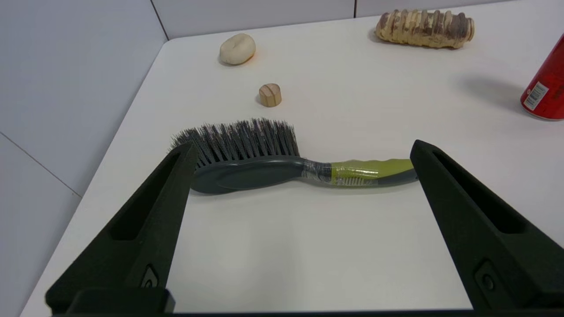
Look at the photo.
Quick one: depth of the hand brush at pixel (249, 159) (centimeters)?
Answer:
31
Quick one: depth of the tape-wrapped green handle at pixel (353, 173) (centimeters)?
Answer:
31
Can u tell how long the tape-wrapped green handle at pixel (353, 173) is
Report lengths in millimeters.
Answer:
81
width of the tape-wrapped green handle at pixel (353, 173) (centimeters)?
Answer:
3
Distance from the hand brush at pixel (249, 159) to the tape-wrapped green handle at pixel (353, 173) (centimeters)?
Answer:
11
